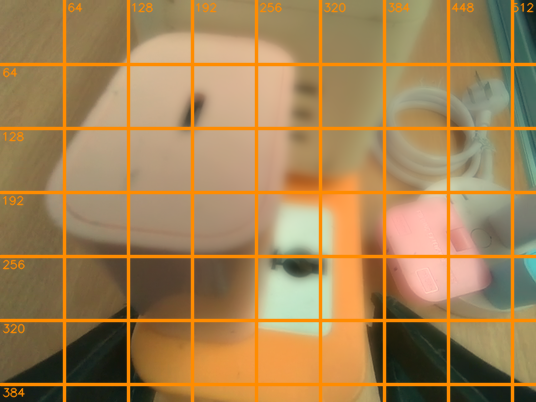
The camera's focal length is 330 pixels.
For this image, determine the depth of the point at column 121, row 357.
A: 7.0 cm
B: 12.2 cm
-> A
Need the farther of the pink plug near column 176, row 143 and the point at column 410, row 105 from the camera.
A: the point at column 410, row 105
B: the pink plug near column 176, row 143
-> A
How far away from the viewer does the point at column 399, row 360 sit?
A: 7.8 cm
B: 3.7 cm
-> A
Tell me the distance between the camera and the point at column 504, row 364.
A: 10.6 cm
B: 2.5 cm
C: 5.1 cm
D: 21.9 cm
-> D
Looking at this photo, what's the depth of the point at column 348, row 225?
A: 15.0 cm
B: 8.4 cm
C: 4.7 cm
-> B
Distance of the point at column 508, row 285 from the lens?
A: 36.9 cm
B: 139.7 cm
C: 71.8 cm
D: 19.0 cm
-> D
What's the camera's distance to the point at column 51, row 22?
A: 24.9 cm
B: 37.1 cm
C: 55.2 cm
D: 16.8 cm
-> B
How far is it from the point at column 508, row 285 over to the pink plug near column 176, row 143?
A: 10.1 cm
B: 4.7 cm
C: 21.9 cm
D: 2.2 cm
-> C
